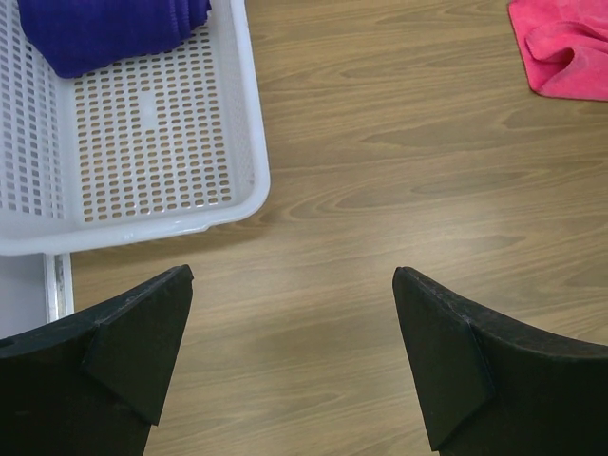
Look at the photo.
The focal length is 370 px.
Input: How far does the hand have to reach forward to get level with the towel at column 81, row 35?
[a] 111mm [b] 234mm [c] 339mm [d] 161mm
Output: [c] 339mm
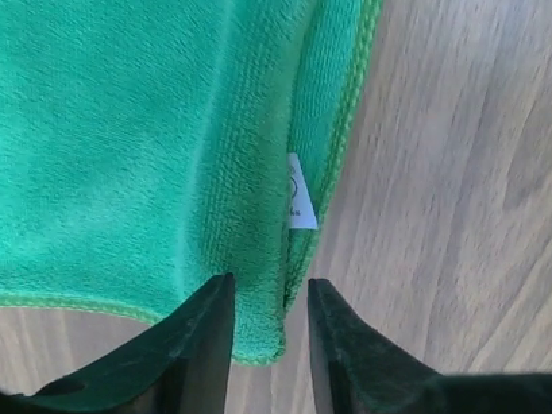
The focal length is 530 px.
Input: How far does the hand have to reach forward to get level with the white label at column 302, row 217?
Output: 19mm.
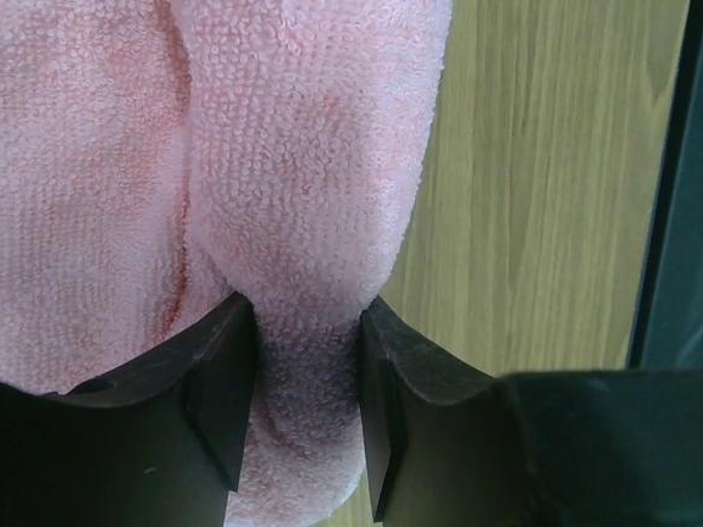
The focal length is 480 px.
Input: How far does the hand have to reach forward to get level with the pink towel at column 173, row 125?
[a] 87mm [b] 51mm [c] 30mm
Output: [c] 30mm
